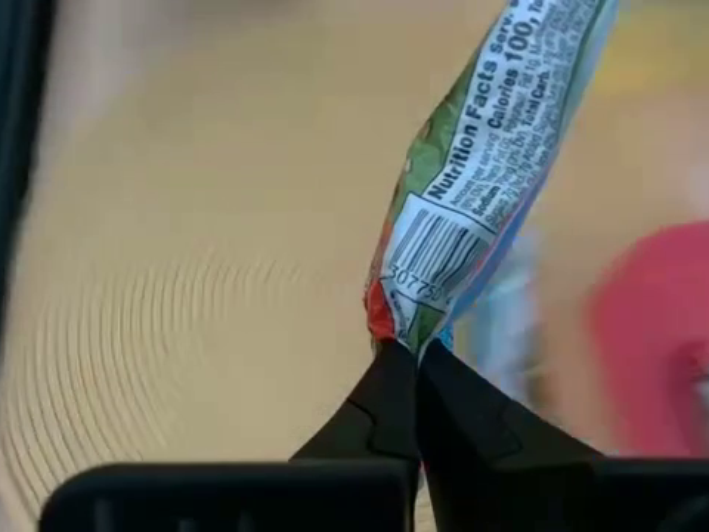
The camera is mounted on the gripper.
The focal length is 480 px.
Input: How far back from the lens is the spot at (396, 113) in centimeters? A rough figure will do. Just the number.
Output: 27
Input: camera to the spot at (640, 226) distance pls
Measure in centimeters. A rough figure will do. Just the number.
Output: 25
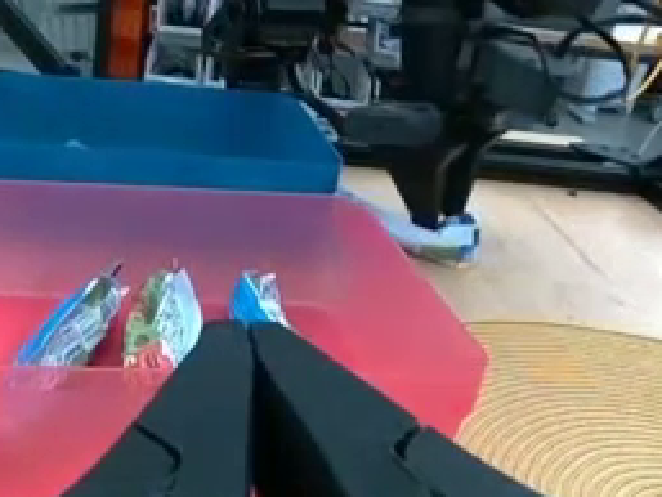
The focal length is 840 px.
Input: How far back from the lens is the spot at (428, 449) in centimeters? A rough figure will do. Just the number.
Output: 7
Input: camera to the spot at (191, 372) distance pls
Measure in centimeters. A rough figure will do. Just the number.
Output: 9
